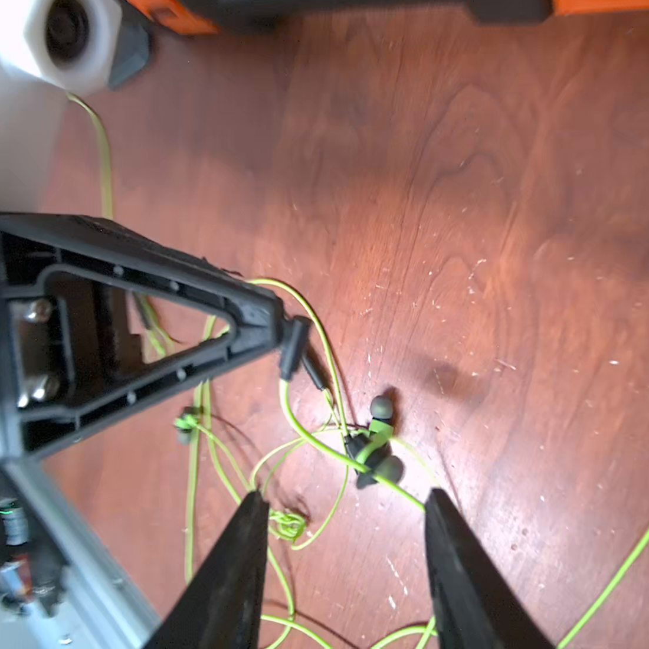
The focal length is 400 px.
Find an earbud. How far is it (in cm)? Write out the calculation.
Position in the image: (365, 443)
Edge pixels: (345, 446), (390, 439)
Size in pixels = sqrt((390 - 345)^2 + (446 - 439)^2) = 46 px
Real size: about 2.5 cm
Distance = focal length * real size / size in pixels = 400 * 2.5 / 46 = 21.7 cm
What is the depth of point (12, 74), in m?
0.13
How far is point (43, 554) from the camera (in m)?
0.41
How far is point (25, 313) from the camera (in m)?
0.12
